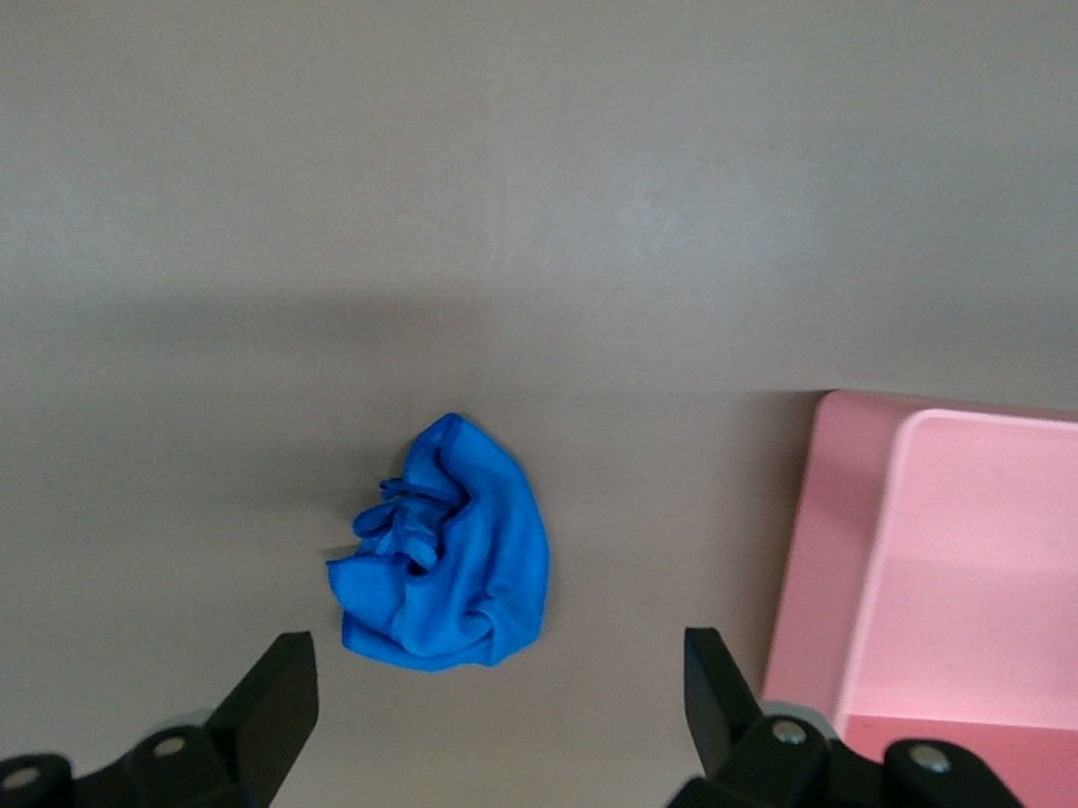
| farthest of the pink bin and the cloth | the pink bin |
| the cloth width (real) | 128mm |
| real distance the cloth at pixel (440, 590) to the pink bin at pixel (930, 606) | 322mm |
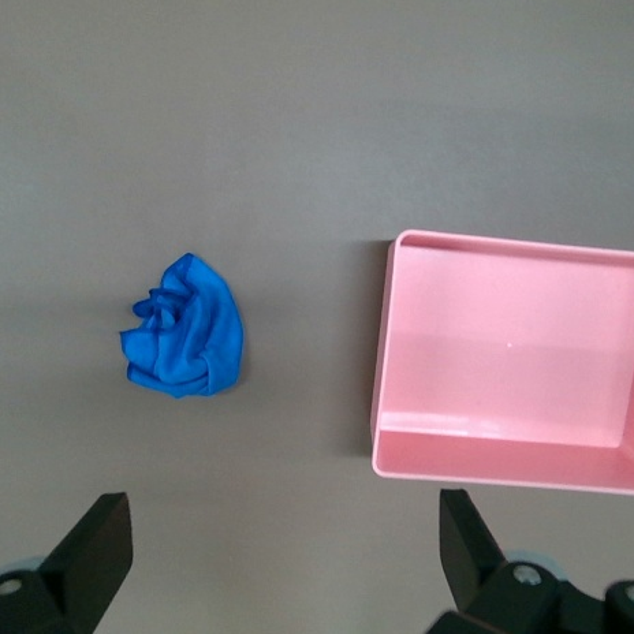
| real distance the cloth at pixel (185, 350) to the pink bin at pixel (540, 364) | 403mm |
